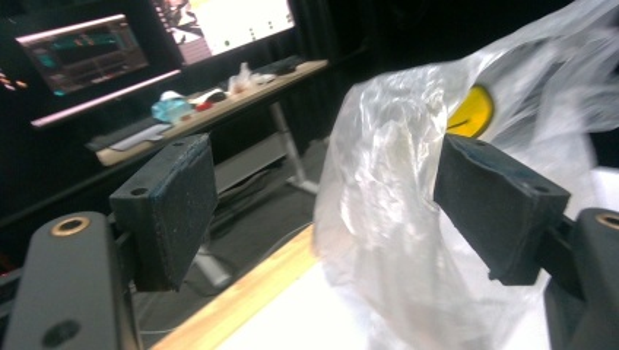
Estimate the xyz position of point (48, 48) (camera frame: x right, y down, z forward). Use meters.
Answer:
(-0.960, -0.467, 1.156)

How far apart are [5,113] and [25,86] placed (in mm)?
300

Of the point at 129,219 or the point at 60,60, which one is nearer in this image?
the point at 129,219

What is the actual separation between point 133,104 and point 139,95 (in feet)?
0.167

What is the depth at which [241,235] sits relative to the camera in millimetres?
1740

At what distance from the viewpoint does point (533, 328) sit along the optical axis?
29.5 cm

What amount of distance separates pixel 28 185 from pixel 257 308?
5.132ft

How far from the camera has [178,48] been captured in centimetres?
143.3

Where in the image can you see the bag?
(386, 190)

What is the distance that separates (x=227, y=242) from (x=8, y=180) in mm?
1001

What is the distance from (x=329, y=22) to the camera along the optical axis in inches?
59.84

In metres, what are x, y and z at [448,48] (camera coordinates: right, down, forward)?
(0.544, -0.498, 1.236)

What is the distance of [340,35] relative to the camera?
1556mm

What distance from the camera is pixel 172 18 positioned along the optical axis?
138.4 centimetres

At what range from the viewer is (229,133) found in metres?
1.718

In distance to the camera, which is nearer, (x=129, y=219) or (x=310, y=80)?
(x=129, y=219)

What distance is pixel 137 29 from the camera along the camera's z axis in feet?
4.336

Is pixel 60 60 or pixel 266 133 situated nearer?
pixel 60 60
